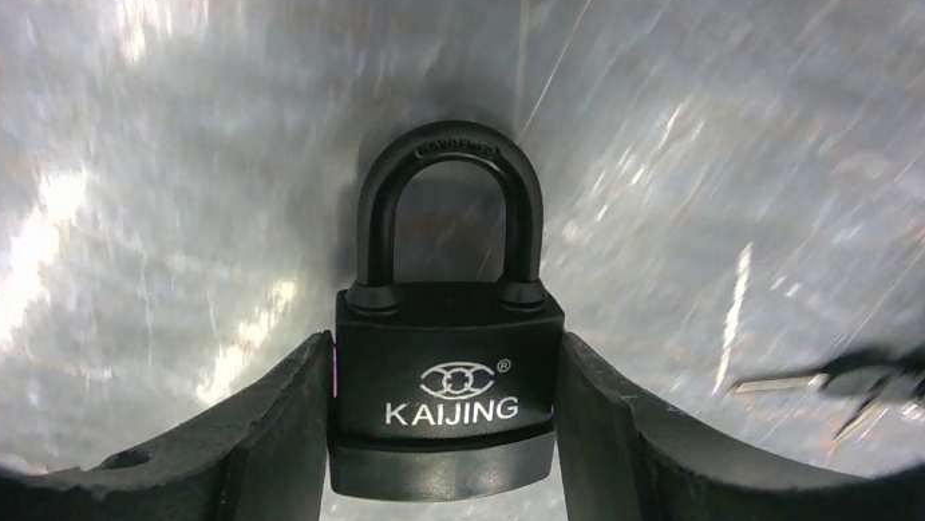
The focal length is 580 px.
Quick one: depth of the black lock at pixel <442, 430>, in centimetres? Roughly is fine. 13
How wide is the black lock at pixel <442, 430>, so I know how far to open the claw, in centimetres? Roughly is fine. 5
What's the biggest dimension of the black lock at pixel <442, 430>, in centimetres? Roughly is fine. 9
